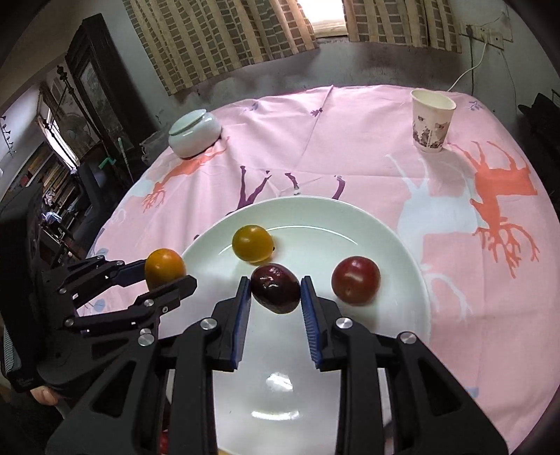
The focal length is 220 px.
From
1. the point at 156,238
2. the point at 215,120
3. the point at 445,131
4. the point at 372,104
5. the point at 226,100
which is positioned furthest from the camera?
the point at 226,100

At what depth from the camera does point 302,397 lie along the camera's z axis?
13.6 centimetres

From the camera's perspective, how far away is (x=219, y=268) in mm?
236

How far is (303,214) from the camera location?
22.7cm

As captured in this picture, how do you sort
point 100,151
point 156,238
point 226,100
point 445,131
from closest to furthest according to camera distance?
point 445,131, point 156,238, point 226,100, point 100,151

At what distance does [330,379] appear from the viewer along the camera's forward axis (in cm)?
13.9

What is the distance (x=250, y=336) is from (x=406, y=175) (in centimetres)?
26.8

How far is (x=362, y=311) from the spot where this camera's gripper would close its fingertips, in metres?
0.09

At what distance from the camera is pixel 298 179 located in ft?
0.98

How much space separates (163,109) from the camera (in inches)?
48.54

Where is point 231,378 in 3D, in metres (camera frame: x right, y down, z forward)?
(-0.042, 0.138, 0.161)

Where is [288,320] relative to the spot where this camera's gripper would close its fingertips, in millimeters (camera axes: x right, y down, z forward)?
(9, 47, 54)

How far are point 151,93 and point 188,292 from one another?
164.4 centimetres

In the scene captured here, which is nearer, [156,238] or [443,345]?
[443,345]

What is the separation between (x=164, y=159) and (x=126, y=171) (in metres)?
1.41

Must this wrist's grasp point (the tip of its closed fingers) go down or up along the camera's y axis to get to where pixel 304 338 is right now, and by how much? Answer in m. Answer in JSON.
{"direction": "down", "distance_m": 0.059}

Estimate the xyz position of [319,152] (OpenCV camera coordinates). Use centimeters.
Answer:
(6.7, -12.2, 32.7)

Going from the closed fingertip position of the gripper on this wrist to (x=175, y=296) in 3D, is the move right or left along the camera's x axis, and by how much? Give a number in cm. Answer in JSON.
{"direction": "left", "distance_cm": 7.5}

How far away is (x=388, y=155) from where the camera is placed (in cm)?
27.5

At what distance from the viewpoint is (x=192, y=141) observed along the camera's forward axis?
17.57 inches

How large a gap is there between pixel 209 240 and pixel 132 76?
168.7cm

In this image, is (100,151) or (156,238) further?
(100,151)

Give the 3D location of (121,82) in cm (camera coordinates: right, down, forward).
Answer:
(-110.4, -104.1, 95.5)

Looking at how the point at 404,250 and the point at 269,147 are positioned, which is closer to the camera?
the point at 404,250

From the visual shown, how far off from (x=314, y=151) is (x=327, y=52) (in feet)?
2.54

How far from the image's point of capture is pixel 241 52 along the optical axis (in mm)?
708

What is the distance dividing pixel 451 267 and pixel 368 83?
3.164ft
